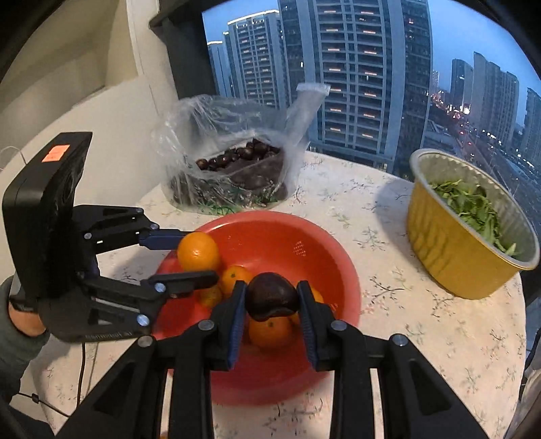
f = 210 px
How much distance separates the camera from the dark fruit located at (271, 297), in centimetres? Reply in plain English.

Roughly 10.3 cm.

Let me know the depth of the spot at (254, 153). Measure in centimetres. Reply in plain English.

37.8 cm from the camera.

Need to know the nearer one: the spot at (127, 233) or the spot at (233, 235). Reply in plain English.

That would be the spot at (127, 233).

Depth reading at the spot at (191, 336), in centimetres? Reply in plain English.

Roughly 6.8 cm from the viewpoint.

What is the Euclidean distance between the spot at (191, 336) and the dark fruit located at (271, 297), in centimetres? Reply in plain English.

Close to 4.7 cm.

